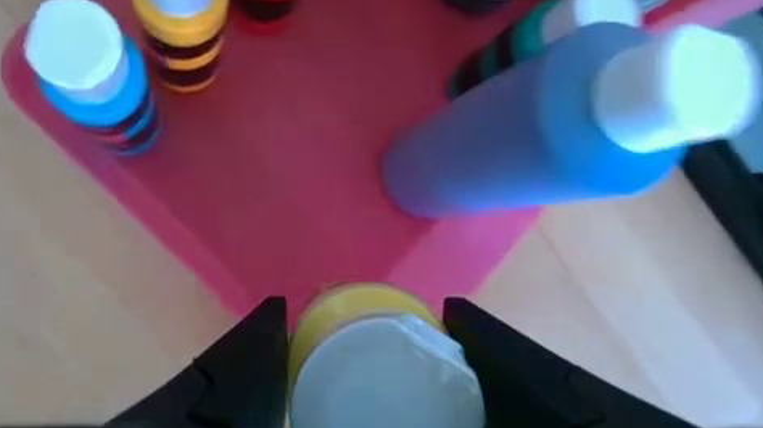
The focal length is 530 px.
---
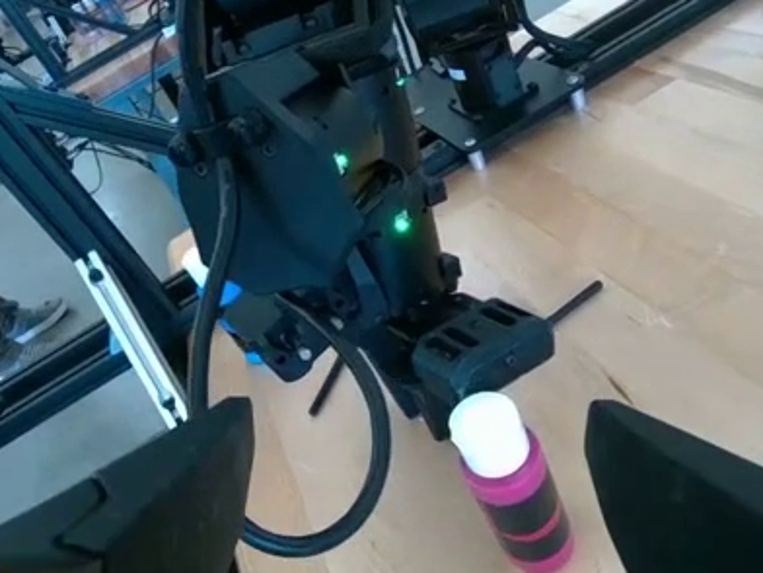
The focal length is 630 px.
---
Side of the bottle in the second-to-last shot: right.
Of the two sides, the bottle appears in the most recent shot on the right.
